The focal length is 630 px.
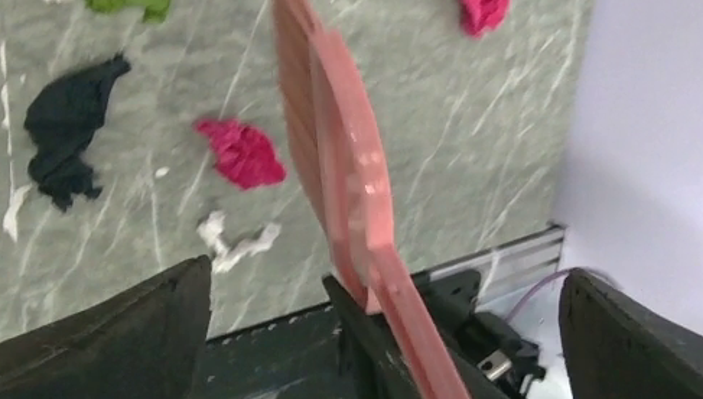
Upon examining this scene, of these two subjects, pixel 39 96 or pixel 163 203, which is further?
pixel 163 203

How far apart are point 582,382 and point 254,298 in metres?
0.39

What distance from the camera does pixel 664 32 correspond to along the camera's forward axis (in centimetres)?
66.5

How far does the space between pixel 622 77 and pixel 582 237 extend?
20.8 centimetres

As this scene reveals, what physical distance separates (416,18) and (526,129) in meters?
0.23

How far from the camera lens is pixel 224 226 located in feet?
1.49

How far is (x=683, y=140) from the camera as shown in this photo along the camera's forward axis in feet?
2.18

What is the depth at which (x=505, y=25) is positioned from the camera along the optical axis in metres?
0.60

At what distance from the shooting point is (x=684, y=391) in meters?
0.08

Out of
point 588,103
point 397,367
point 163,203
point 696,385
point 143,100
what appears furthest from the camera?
point 588,103

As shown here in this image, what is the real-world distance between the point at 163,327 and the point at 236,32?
31.9cm

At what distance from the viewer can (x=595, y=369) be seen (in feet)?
0.37

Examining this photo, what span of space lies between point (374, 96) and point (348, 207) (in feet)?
1.00

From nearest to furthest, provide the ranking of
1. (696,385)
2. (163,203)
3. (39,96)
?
(696,385)
(39,96)
(163,203)

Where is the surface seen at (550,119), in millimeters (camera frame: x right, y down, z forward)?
(232, -93, 707)

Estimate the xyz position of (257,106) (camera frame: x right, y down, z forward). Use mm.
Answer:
(-64, -64, 440)

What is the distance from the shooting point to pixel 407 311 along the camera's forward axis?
193 mm

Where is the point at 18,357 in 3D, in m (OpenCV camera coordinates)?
(-0.046, 0.022, 0.091)

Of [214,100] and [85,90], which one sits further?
[214,100]

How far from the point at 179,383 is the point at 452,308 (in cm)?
51.8

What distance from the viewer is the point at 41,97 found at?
34.7 centimetres

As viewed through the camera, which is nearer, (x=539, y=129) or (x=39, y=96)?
(x=39, y=96)

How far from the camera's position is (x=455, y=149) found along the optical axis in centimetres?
60.4
